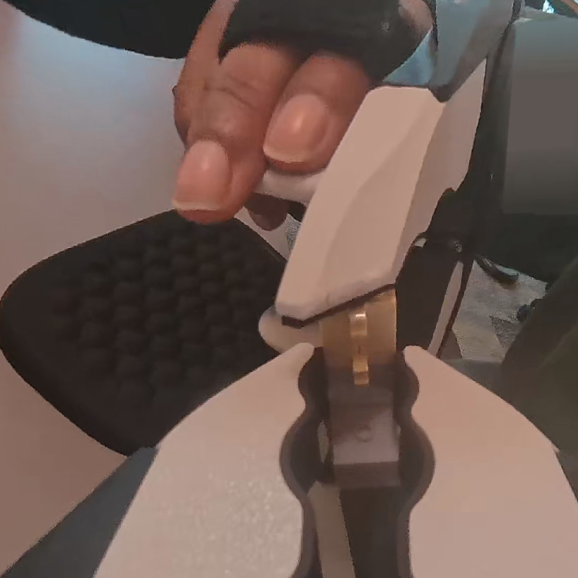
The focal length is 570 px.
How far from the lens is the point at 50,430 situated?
263mm

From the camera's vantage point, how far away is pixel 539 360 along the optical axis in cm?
33.2

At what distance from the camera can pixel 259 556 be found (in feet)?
0.230

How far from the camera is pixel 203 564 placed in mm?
70

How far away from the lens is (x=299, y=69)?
13.9 centimetres
